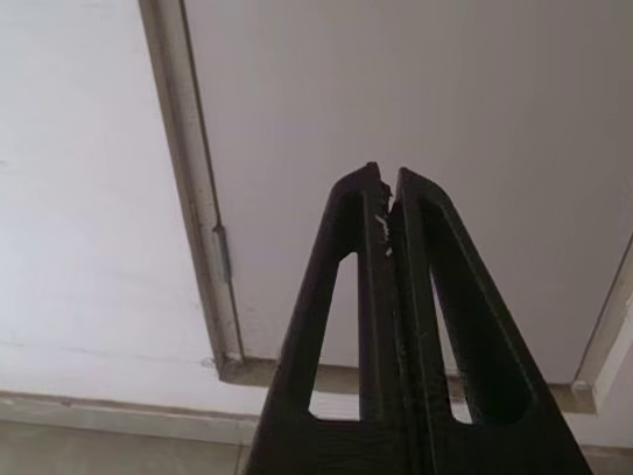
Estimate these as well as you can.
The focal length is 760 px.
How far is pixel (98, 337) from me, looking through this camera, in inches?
about 44.1 inches
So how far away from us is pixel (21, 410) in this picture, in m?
about 1.272 meters
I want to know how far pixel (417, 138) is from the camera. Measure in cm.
about 82.4 centimeters
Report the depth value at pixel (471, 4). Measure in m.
about 0.702 meters
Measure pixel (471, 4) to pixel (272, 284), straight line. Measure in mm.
about 483 millimeters
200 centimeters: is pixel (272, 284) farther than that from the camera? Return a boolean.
false
